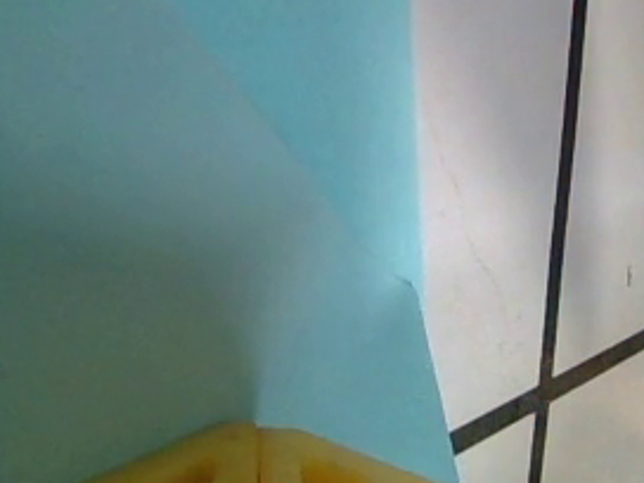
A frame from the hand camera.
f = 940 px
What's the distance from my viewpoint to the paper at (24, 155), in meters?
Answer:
0.07 m.
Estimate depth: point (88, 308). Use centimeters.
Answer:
8 cm.
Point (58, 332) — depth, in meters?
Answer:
0.07 m.
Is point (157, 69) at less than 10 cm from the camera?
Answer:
Yes.
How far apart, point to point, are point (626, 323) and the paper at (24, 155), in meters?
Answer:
0.12 m.
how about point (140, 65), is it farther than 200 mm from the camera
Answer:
No.
